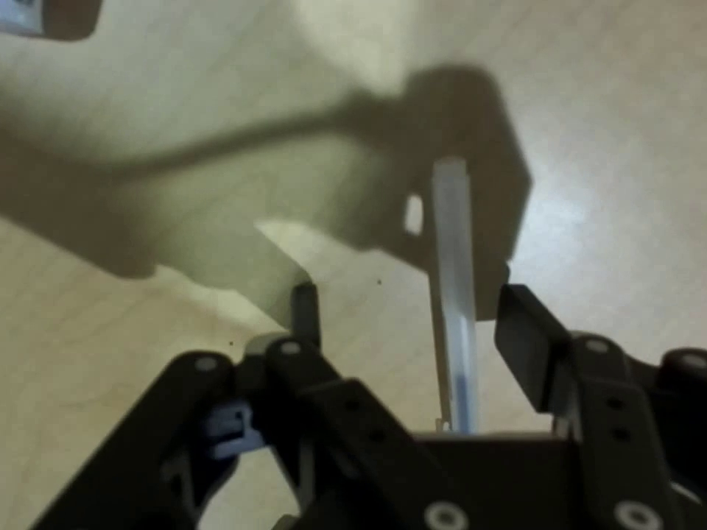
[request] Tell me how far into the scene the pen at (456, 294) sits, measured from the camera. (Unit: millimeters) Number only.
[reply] 169
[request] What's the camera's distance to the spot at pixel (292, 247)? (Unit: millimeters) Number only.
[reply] 160
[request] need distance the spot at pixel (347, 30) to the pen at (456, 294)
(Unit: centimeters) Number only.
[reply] 8.3
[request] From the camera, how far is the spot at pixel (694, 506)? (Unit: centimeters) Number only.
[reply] 8.1
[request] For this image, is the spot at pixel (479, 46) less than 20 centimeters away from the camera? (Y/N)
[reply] Y
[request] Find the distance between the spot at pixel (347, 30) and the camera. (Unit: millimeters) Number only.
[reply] 134
